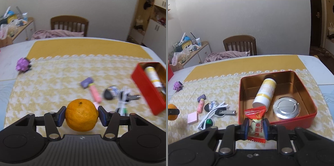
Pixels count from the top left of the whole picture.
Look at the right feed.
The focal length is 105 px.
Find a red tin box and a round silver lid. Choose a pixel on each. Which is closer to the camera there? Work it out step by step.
Red tin box: pixel (294, 124), depth: about 21.7 cm
Round silver lid: pixel (287, 109), depth: about 26.3 cm
Depths: 21.7 < 26.3
Answer: red tin box
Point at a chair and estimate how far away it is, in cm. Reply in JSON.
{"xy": [239, 43], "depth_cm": 109.7}
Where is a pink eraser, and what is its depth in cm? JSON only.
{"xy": [192, 118], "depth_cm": 30.3}
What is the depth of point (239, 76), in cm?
45.6
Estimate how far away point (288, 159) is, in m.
0.05
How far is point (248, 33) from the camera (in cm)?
106.0
